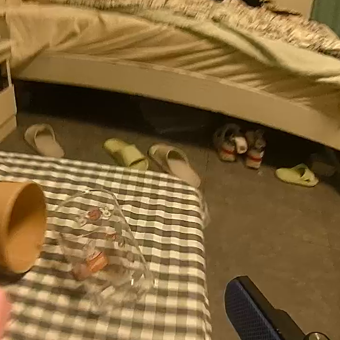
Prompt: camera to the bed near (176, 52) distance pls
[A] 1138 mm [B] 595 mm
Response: [A]

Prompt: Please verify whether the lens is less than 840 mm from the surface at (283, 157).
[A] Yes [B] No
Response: [B]

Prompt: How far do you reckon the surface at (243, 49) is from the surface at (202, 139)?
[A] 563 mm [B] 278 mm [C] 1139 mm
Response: [A]

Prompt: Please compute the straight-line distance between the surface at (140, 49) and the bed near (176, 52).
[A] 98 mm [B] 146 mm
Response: [B]

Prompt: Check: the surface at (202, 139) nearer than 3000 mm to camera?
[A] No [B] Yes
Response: [B]

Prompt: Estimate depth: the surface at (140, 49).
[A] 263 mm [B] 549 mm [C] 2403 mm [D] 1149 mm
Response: [D]

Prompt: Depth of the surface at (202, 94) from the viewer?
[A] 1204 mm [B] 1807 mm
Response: [A]

